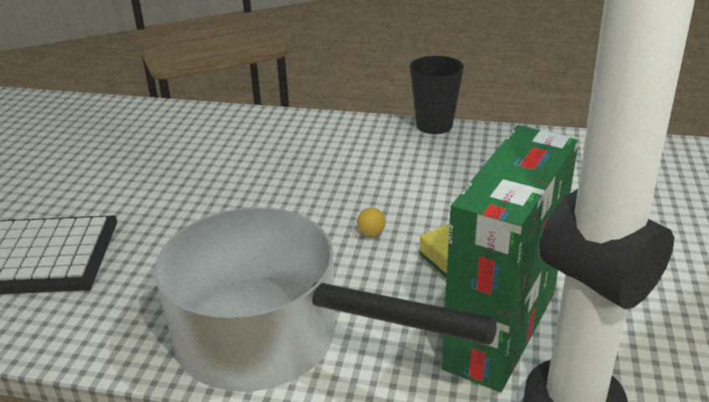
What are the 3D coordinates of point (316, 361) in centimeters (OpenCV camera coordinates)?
(-3.7, 15.5, 72.0)

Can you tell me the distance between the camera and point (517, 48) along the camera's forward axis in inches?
137.61

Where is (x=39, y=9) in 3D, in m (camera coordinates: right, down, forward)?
(-1.534, -0.931, 3.617)

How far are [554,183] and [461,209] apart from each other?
0.10 meters

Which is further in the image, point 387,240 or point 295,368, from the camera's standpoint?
point 387,240

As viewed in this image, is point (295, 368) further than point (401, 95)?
No

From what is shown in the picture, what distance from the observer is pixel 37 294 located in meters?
0.82

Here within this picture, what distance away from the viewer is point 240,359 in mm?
671

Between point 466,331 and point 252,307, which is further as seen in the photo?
point 252,307

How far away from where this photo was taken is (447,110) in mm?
1078

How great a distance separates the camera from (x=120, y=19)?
379.0cm

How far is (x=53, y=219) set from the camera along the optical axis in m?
0.91

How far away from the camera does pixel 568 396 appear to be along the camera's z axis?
615 mm

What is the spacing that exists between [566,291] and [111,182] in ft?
2.19

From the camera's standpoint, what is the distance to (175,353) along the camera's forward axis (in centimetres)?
72.5

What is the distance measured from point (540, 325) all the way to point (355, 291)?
22.1cm

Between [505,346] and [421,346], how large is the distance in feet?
0.36
